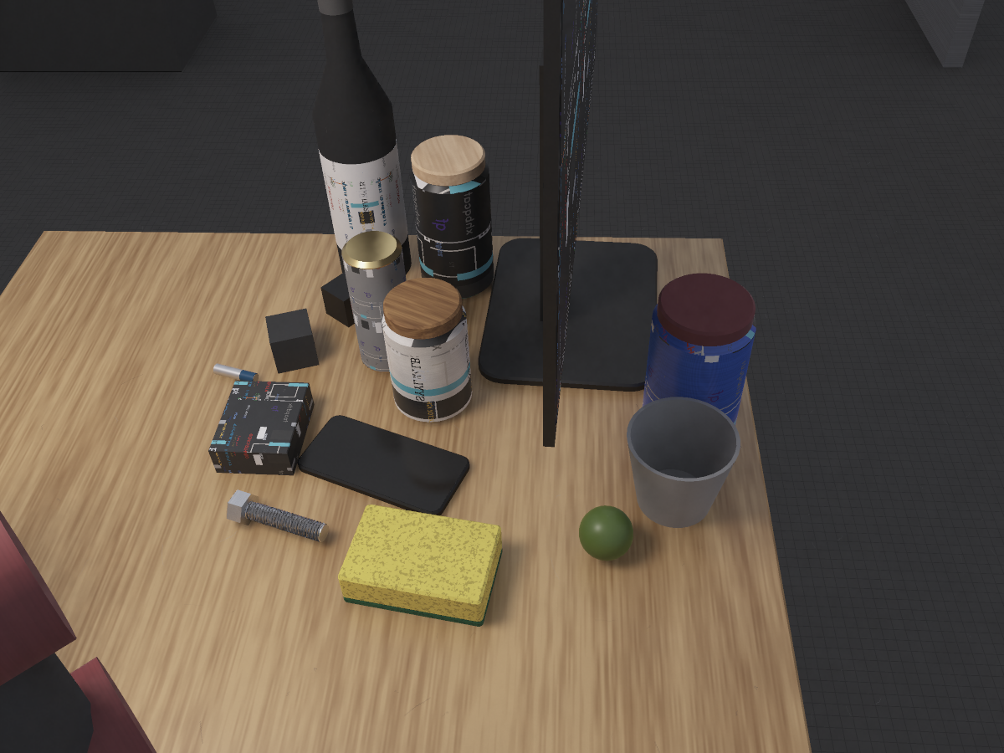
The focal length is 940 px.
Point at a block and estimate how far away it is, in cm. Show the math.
Location: (291, 340)
Edge pixels: (285, 313), (297, 369)
Size in pixels = sqrt((297 - 285)**2 + (369 - 313)**2) = 57 px
True size ~ 5.5 cm
Distance = focal length * true size / size in pixels = 940 * 5.5 / 57 = 90.7 cm
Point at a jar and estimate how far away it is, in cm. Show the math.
Location: (427, 349)
Edge pixels: (421, 277), (432, 421)
Size in pixels = sqrt((432 - 421)**2 + (421 - 277)**2) = 144 px
True size ~ 12.9 cm
Distance = focal length * true size / size in pixels = 940 * 12.9 / 144 = 84.2 cm
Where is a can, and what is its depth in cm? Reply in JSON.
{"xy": [371, 288], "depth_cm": 82.7}
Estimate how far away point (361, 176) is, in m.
0.903
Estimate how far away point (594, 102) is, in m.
2.627
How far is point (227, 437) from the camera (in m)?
0.811
